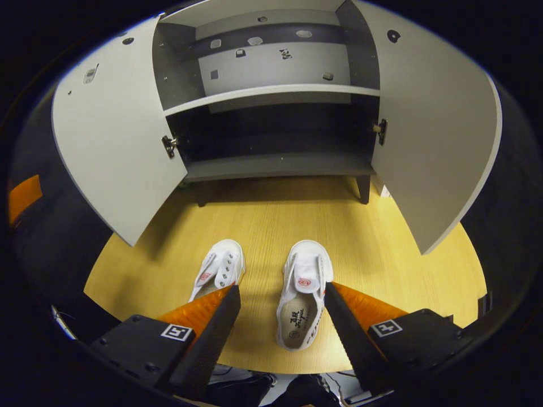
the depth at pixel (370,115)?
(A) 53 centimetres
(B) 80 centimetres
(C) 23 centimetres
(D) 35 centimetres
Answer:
D
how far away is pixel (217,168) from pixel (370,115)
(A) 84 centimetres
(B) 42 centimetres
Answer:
B
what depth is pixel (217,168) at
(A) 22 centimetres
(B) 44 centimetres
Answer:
B
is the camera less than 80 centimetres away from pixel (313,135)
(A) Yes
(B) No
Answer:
A
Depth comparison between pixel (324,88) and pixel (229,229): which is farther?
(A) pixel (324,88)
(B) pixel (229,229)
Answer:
B
